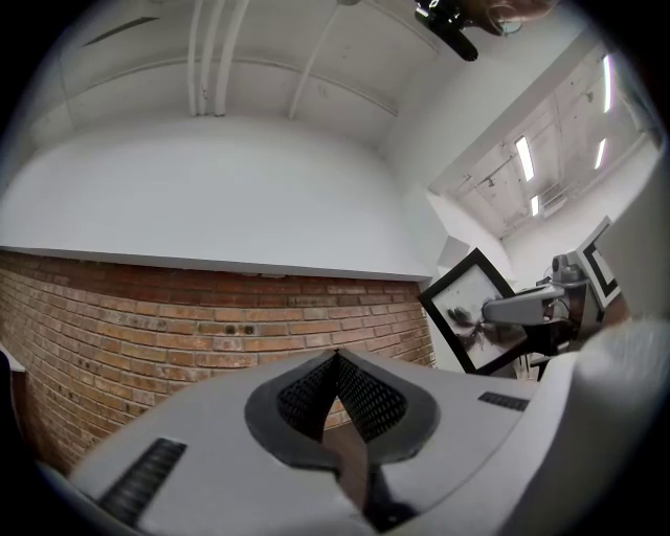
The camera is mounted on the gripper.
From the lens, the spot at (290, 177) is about 831 mm away.
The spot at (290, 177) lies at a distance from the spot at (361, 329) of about 933 mm.
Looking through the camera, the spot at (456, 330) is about 176 mm away.
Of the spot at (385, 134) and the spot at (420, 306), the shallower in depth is the spot at (420, 306).
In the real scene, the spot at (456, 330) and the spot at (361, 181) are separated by 1236 mm, point to point.
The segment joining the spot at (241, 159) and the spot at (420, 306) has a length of 1494 mm.
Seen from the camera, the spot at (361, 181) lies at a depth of 1145 mm.
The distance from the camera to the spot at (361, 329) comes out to 759 mm.
